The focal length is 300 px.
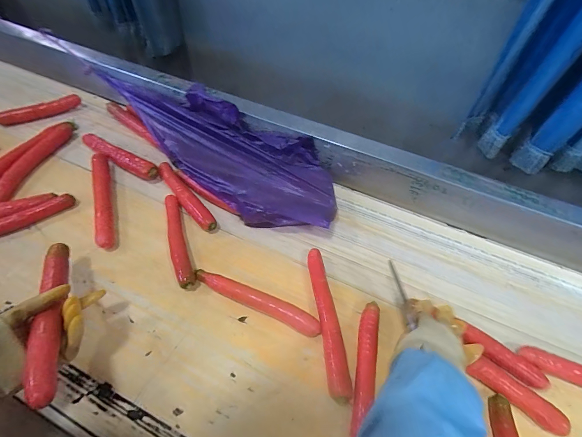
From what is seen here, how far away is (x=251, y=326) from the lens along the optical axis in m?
0.538

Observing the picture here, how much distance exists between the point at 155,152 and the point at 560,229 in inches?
38.27

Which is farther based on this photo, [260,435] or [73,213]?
[73,213]

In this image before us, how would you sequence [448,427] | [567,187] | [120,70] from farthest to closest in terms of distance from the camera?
[567,187] > [120,70] > [448,427]

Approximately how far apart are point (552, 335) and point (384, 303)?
12.29 inches

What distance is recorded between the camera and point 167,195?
28.06 inches

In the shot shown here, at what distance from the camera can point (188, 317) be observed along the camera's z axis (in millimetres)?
546

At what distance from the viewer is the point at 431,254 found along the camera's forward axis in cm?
66.1

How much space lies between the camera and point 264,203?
0.653 meters

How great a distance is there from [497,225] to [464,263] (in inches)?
5.01

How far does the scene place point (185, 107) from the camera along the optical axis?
807 millimetres

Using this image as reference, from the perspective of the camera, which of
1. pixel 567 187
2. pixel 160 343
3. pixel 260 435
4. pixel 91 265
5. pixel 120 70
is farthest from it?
pixel 567 187

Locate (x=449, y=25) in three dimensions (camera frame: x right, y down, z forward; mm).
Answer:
(658, -800, 1242)

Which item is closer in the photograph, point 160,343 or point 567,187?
point 160,343

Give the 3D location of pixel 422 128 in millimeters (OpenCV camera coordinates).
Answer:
(689, -473, 1568)

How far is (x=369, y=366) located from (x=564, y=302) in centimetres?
44.9

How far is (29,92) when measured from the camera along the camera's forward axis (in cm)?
103.6

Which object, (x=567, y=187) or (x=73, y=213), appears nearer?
(x=73, y=213)

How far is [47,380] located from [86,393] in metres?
0.125

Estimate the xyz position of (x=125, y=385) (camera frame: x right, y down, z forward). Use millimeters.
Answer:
(-259, 262, 469)

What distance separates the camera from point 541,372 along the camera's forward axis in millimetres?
499

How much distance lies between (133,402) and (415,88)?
1646 mm

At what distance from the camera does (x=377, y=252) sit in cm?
65.5
